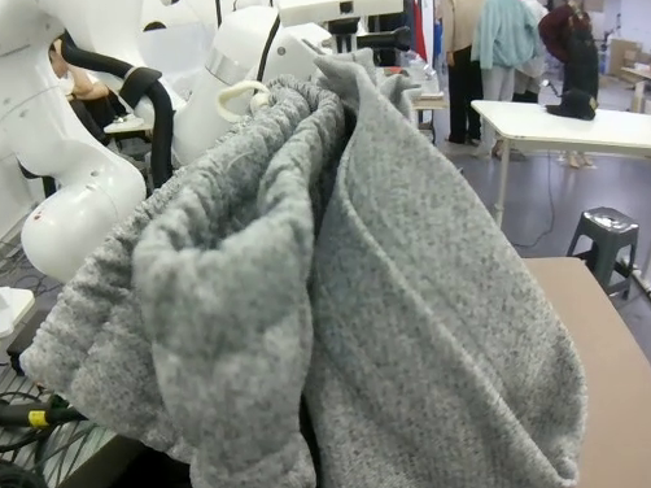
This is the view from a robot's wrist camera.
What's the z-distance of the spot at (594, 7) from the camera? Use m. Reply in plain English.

Its depth is about 5.08 metres.

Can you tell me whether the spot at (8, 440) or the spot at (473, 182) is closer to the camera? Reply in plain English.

The nearer one is the spot at (8, 440).

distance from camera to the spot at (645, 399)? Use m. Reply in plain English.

It's about 0.51 metres away.

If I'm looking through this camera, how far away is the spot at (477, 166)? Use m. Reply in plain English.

The camera is 3.78 metres from the spot at (477, 166).

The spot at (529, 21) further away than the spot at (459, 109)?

No

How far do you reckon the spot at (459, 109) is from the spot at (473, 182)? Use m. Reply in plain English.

Straight line: 0.99 metres.

